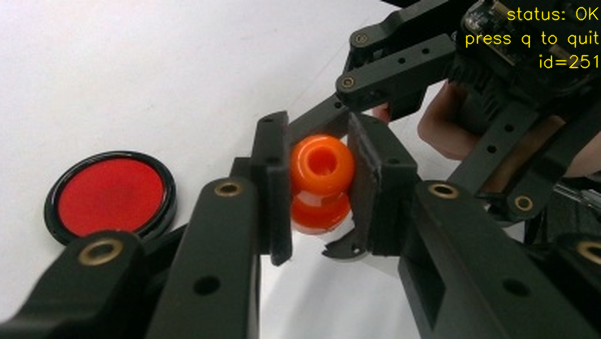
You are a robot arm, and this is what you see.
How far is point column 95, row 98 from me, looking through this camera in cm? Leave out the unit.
24.8
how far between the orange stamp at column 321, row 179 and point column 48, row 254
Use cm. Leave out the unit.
16.4
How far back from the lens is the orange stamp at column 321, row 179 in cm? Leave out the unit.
10.2
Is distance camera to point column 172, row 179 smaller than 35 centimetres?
Yes.
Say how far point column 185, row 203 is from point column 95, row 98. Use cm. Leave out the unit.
12.0
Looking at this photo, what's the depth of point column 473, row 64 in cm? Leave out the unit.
13.8
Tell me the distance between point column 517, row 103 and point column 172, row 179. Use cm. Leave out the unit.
18.0
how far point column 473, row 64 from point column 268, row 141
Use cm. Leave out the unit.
9.8
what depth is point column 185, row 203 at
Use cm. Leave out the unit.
20.7
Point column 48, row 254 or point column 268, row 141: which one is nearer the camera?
point column 268, row 141
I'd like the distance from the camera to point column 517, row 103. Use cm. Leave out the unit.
12.3
